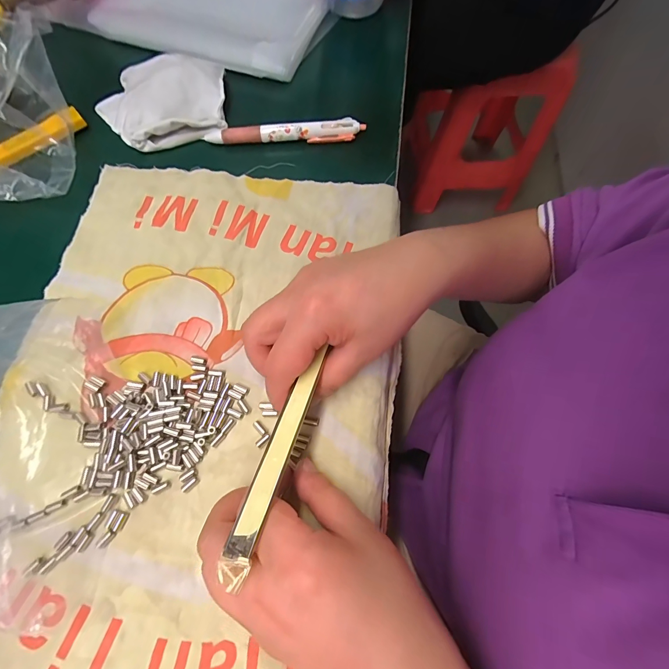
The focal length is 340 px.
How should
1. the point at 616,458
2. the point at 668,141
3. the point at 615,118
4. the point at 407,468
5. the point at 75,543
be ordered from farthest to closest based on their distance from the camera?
the point at 668,141, the point at 615,118, the point at 407,468, the point at 75,543, the point at 616,458

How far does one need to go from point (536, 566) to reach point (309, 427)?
0.480 feet

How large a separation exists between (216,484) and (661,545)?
0.227 meters

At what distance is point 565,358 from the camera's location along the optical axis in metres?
0.218

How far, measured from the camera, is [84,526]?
0.676ft

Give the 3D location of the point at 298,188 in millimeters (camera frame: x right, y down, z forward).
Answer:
(-31, -126, 296)

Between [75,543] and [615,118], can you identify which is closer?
[75,543]

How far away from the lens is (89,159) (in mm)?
305

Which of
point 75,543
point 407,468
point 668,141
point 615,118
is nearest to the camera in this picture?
point 75,543

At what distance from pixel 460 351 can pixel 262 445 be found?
1.041 ft

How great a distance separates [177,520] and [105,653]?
69 millimetres

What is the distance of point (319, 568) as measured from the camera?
0.491 ft

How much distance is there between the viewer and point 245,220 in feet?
0.935

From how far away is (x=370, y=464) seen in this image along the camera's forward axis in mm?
221

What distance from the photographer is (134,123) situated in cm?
31.0

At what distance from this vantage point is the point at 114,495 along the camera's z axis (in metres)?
0.211

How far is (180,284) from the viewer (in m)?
0.265

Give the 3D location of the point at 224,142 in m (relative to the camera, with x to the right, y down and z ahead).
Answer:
(-0.099, -0.174, 0.312)

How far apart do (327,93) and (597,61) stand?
3.039 feet

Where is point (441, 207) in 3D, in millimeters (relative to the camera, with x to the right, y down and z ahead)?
(375, -446, 1209)

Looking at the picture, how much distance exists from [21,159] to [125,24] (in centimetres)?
18.9
